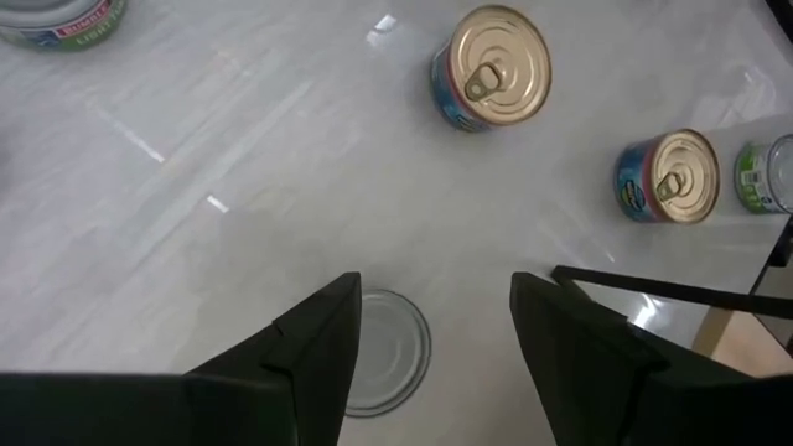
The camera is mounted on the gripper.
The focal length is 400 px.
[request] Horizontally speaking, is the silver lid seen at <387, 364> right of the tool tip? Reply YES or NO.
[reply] NO
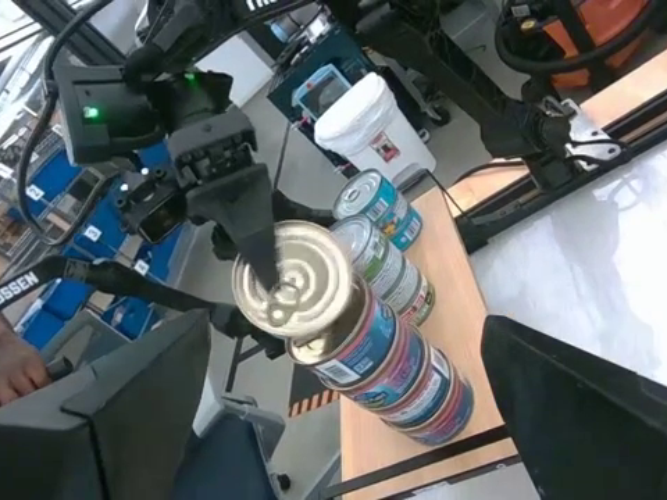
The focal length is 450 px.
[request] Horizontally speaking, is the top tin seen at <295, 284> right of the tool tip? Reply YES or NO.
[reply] NO
